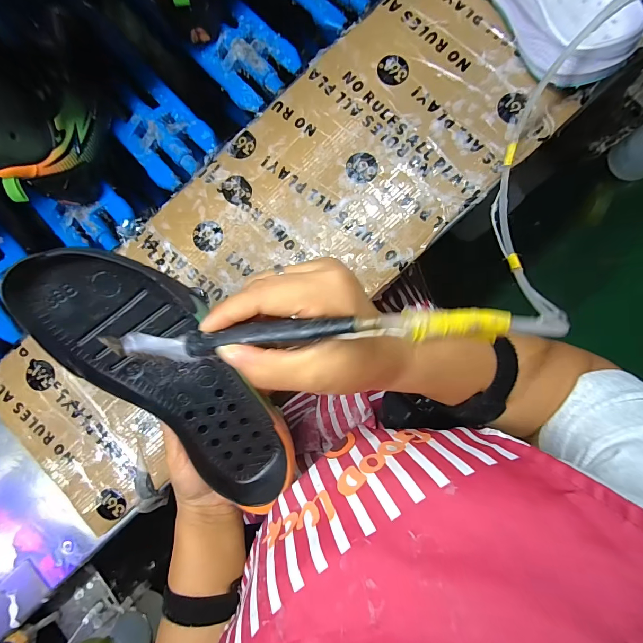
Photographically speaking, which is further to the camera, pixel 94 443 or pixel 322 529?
pixel 94 443

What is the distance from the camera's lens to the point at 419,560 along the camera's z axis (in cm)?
17.2

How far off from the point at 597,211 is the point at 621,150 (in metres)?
0.168

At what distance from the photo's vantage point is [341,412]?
1.180 feet

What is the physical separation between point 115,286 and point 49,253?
0.150ft

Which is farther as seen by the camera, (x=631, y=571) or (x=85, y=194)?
(x=85, y=194)

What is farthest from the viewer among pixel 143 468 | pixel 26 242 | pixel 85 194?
pixel 26 242

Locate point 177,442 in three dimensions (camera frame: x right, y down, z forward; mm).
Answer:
(-122, 102, 285)

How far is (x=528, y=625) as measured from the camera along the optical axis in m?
0.143

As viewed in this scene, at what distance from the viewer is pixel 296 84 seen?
0.396 m

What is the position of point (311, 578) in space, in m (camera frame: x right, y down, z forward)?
(-0.006, 0.142, 0.188)

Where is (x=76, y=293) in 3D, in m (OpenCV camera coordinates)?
(-0.178, -0.020, 0.247)

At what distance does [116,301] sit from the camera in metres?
0.258

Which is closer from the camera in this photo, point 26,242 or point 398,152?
point 398,152

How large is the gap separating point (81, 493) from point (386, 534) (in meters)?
0.354

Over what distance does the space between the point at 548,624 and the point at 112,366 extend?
11.66 inches

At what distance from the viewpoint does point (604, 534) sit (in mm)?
160

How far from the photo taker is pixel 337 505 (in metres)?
0.215

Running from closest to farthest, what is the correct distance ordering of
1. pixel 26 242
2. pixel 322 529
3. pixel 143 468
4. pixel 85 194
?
1. pixel 322 529
2. pixel 143 468
3. pixel 85 194
4. pixel 26 242

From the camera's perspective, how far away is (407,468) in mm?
216

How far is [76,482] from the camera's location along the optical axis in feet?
1.204

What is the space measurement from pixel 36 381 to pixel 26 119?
0.275 m

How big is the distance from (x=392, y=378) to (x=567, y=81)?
0.371m
